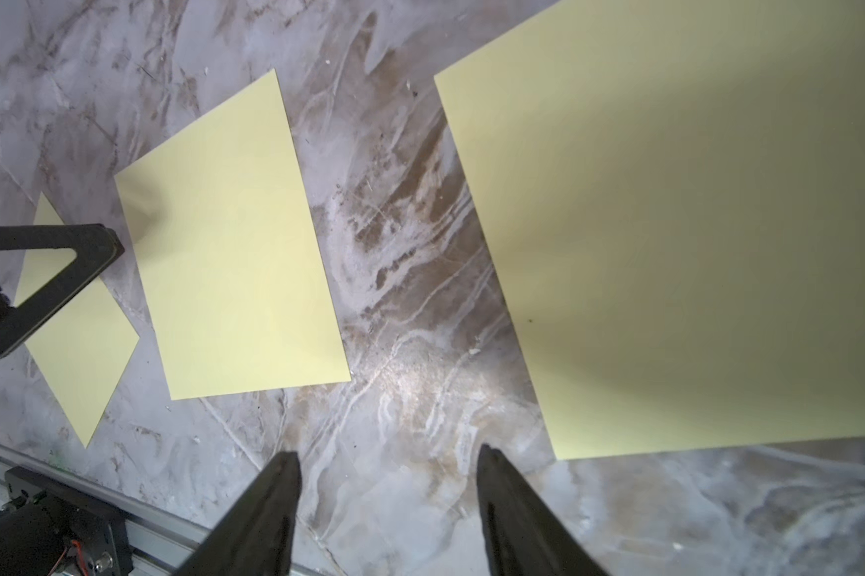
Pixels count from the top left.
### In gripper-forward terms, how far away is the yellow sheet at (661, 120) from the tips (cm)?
5.0 centimeters.

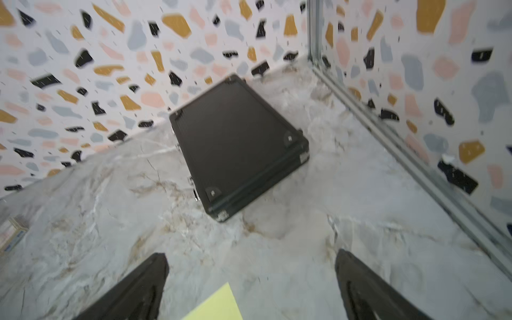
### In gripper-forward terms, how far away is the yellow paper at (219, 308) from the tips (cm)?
8.2 centimeters.

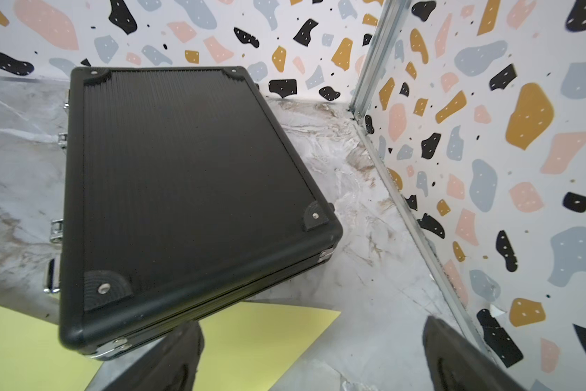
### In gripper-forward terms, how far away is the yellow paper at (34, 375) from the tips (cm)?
2.9 centimeters.

